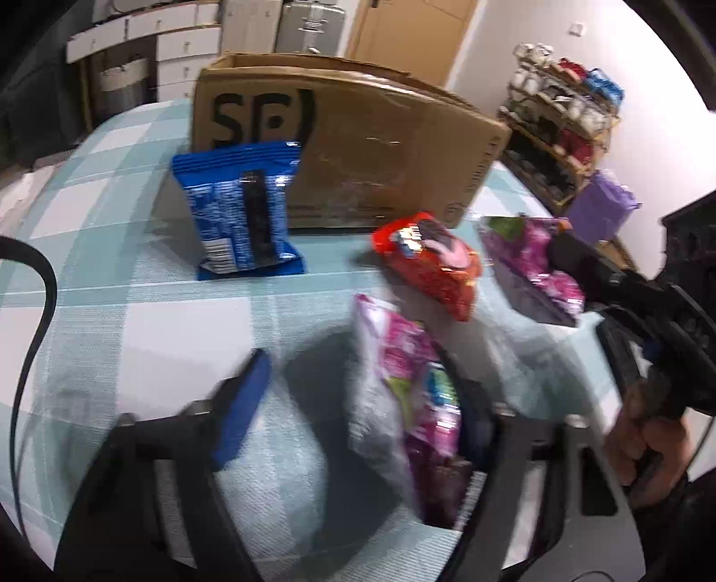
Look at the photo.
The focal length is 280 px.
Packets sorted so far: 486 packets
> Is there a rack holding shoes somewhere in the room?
Yes, there is a rack of shoes against the wall in the background.
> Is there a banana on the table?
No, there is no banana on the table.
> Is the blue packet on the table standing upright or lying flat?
Upright
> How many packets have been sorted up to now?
So far, 486 packets have been sorted.
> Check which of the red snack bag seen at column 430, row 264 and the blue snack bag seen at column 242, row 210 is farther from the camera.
The red snack bag.
